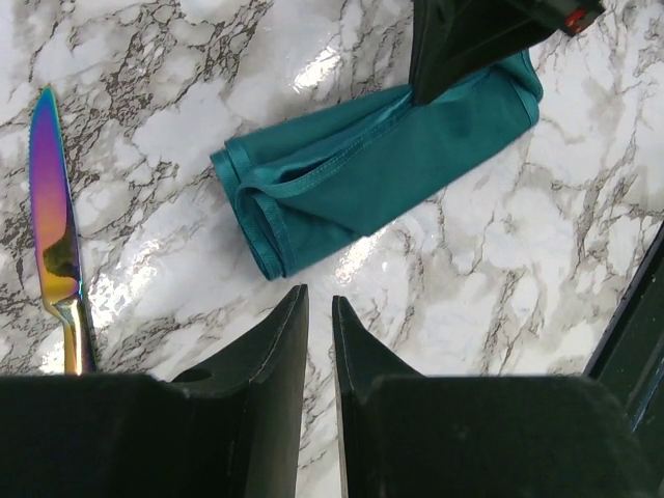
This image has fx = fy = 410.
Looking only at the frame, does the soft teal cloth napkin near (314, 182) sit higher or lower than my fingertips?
The soft teal cloth napkin near (314, 182) is higher in the frame.
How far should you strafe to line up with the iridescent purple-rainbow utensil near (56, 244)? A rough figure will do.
Probably 14 centimetres to the left.
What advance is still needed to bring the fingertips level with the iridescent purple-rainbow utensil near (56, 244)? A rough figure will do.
I'd say 6 centimetres.
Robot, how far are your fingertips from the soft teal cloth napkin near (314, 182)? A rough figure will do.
Something like 9 centimetres.
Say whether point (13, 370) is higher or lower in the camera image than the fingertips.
In the camera image, point (13, 370) appears lower than the fingertips.
